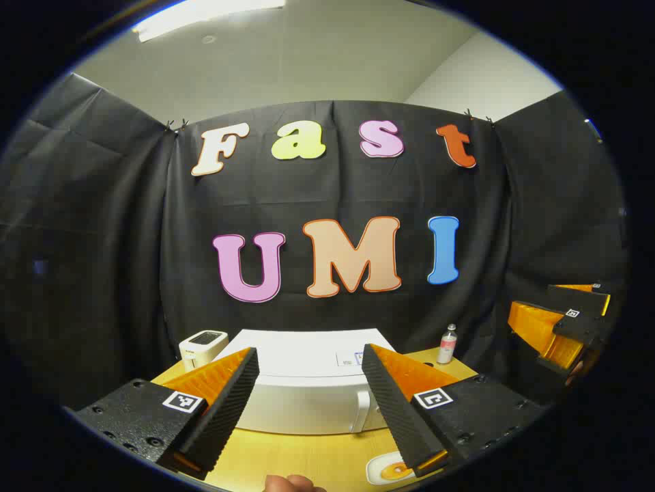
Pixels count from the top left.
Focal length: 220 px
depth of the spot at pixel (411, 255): 76 cm
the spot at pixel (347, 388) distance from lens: 30 cm
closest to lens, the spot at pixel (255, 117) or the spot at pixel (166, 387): the spot at pixel (166, 387)
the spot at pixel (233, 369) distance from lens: 10 cm
